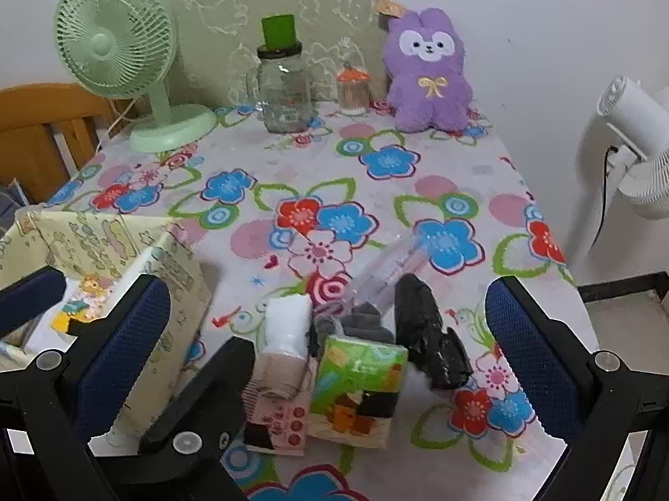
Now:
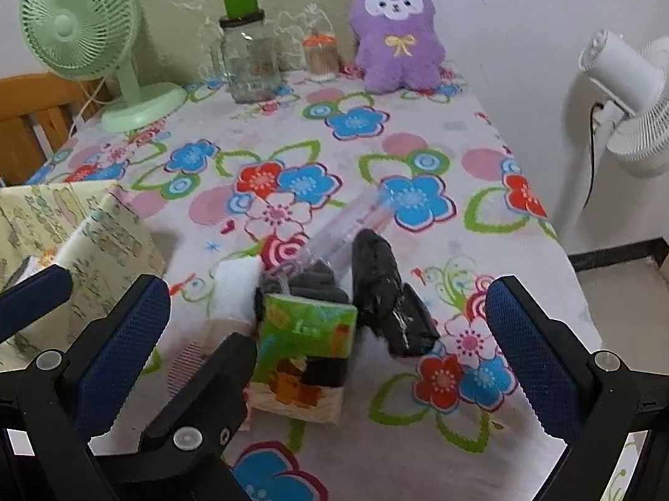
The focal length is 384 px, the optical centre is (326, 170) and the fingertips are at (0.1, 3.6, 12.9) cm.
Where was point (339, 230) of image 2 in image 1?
[381, 273]
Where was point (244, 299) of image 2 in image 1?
[297, 336]
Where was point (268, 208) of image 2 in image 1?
[310, 245]
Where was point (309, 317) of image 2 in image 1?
[367, 357]
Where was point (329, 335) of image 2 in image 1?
[385, 374]
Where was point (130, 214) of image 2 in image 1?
[185, 251]
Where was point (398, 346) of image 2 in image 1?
[440, 381]
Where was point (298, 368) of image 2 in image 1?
[354, 401]
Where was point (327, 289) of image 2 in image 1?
[375, 328]
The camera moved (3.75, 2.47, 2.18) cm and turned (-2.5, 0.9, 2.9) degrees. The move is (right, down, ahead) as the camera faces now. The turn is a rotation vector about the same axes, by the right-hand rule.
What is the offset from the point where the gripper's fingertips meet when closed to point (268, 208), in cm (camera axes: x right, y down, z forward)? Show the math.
Match in image 1: (310, 245)
Lens distortion: small
Without the rotation = (310, 245) rotated by (2.5, -0.9, -2.9) degrees = (307, 229)
Shift in x = 307 - 268 = 39 px
Pixels from centre = 307 - 326 = -19 px
Depth = (focal length × move right - pixels from centre × move ahead) / shift = (384 × 3.75 - (-19) × 2.18) / 39 = (1440 - (-41.42)) / 39 = 1481.42 / 39 = 38.0 cm
Right of the camera = (x - centre x) × depth / focal length = (268 - 326) × 38.0 / 384 = -5.7 cm
Down from the camera = (y - centre y) × depth / focal length = (208 - 170) × 38.0 / 384 = 3.8 cm
Offset = (right, down, depth) - fingertips = (-5.7, 3.8, 38.0) - (0.1, 3.6, 12.9) = (-5.8, 0.2, 25.1) cm
Between the fingers? no
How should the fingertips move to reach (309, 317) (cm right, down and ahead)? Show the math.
Match in image 1: (367, 357)
Lens distortion: too large to triangulate
Depth by eye ≈ 20.3 cm
Right of the camera ≈ -0.9 cm
Down from the camera ≈ 8.2 cm
Offset = (right, down, depth) - fingertips = (-0.9, 8.2, 20.3) - (0.1, 3.6, 12.9) = (-1.0, 4.6, 7.4) cm
Between the fingers? no
